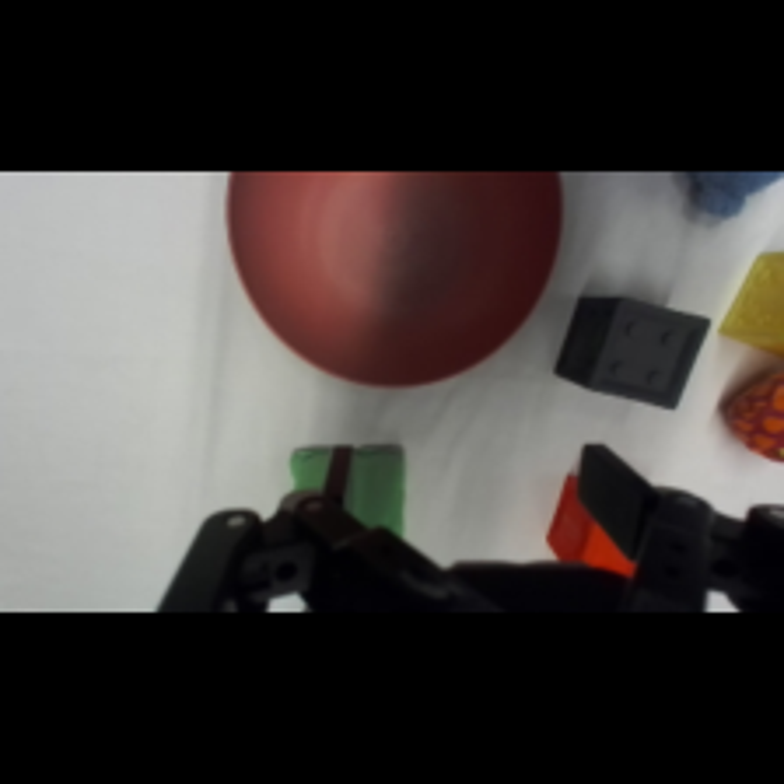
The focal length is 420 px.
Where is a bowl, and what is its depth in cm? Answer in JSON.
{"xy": [397, 271], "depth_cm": 28.1}
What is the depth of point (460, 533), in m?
0.33
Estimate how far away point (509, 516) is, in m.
0.32
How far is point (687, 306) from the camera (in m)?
0.29
